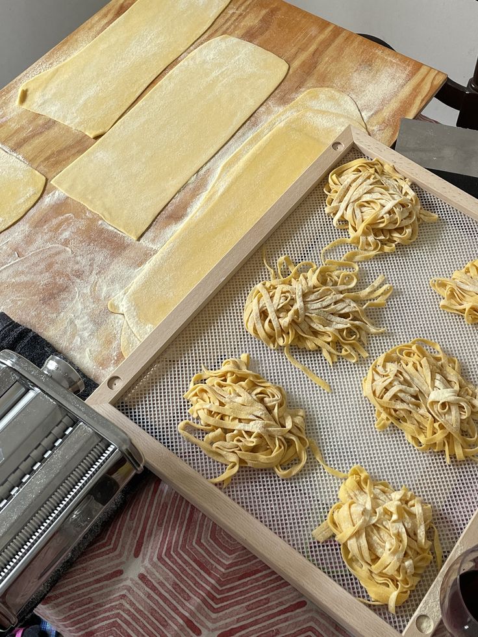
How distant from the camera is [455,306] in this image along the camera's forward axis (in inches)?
41.7

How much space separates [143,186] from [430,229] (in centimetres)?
61

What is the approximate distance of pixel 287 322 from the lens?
1.01 m

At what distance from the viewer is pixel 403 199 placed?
1.13 m

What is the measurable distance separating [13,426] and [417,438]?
1.90ft

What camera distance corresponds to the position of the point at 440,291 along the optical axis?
1085 mm

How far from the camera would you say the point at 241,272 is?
1.11 m

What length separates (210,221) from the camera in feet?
4.26

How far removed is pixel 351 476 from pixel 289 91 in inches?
38.4

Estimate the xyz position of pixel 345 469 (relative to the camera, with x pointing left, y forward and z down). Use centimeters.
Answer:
(-16, 93, 23)

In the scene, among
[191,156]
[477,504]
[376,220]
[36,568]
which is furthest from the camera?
[191,156]

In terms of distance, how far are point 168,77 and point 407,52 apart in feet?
4.80

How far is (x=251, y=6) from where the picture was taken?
1.66m

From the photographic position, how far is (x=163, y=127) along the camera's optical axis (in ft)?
4.71

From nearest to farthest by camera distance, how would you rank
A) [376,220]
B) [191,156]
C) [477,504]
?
1. [477,504]
2. [376,220]
3. [191,156]

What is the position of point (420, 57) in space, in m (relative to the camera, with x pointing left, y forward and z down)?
(-0.75, 2.57, -1.07)

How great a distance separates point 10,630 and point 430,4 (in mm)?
2417

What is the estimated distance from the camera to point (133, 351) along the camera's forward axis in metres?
1.01

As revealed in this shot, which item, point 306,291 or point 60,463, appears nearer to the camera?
point 60,463

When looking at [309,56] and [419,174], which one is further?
[309,56]

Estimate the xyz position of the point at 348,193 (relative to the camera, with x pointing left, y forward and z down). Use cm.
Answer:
(-20, 115, -23)

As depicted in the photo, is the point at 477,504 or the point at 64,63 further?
the point at 64,63

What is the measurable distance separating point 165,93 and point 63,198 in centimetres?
38
